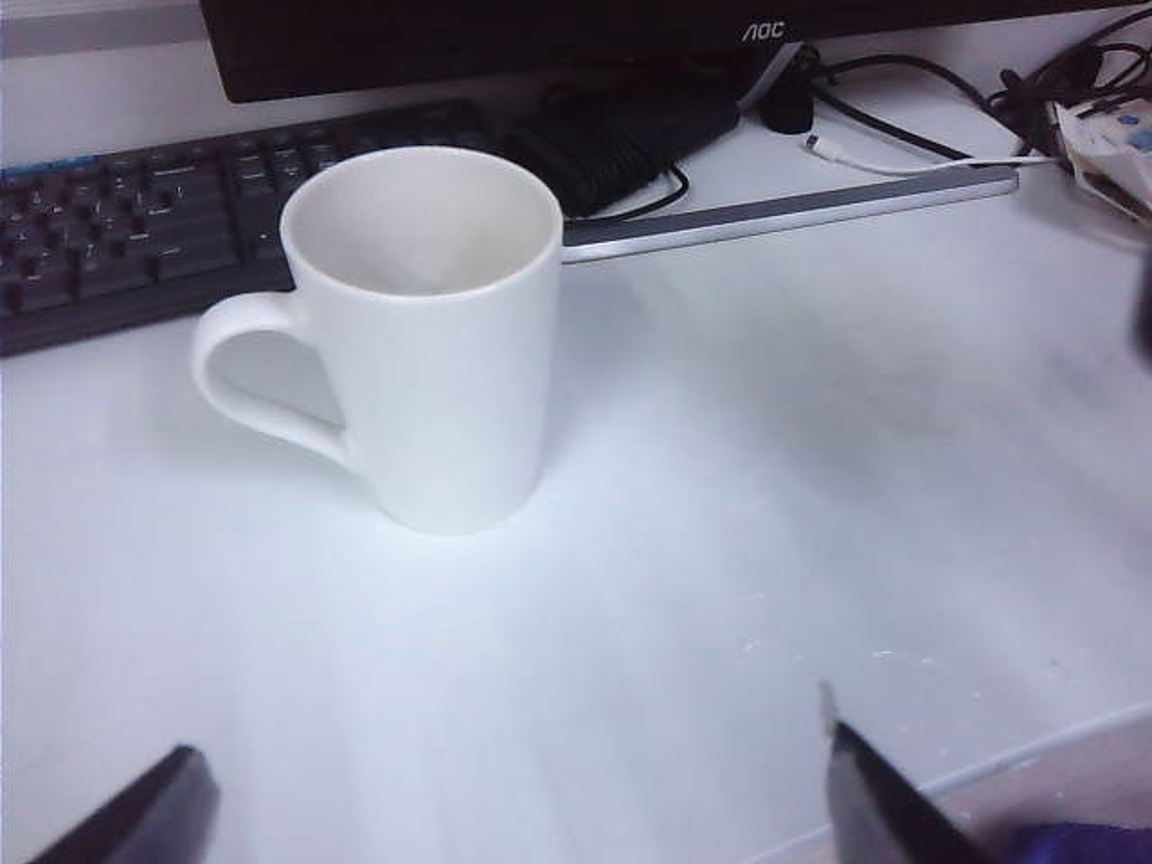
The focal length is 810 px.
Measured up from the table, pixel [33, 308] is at 22 millimetres.
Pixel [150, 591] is 0 millimetres above the table.
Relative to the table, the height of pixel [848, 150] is 0 millimetres.
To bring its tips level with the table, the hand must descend 175 millimetres.
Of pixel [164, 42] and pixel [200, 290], pixel [200, 290] is lower.
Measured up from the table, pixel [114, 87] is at 52 millimetres.
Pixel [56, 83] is 59 millimetres above the table.
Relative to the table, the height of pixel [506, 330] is 106 millimetres.
